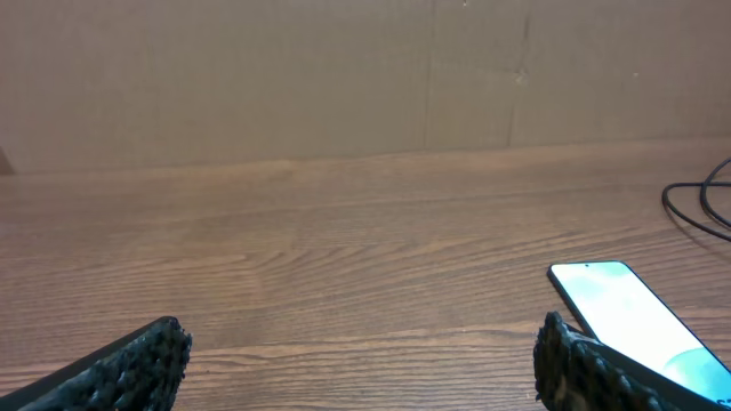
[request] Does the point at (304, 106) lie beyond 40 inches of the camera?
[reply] No.
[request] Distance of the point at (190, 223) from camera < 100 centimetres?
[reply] Yes.
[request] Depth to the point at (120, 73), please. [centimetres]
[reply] ~53.1 centimetres.
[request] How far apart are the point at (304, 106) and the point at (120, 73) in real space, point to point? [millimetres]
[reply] ~266 millimetres.
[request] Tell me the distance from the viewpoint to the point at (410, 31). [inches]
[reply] ~21.3 inches.
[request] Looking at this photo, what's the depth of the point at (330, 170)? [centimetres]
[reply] ~56.8 centimetres.
